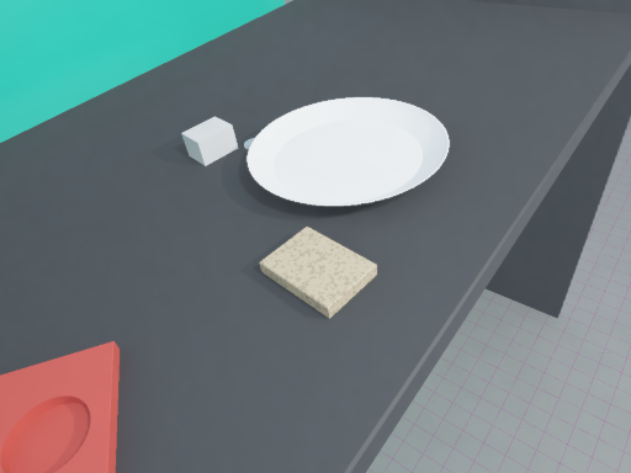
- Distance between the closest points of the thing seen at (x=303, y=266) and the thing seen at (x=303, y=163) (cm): 2 centimetres
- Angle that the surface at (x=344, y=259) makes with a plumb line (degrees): 90°
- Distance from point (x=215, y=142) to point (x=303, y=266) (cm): 20 centimetres
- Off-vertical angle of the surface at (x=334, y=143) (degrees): 90°
